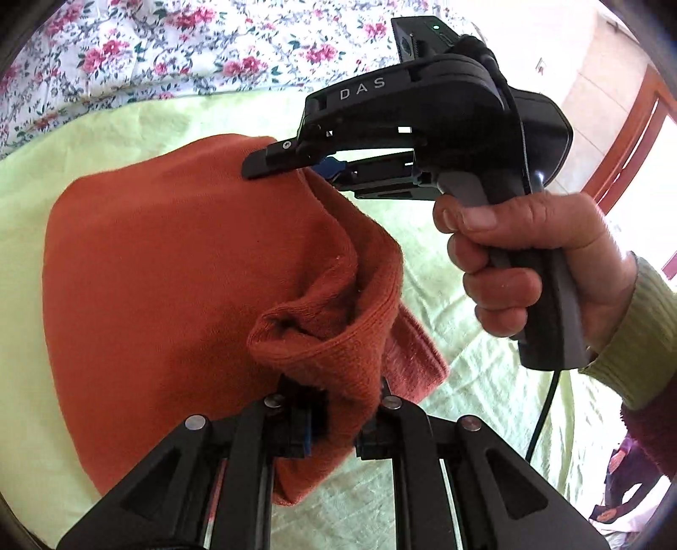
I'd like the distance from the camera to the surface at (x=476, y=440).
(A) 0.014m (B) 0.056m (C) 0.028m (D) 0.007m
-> B
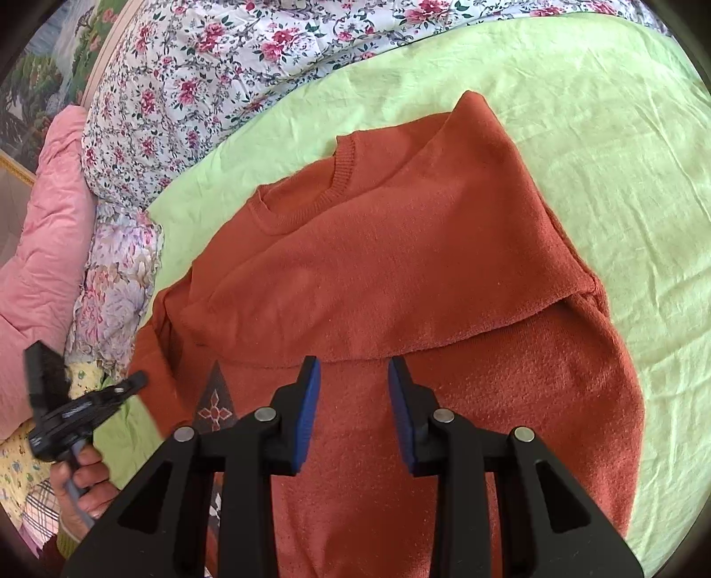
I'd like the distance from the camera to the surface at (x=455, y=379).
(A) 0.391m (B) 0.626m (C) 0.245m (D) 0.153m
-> D
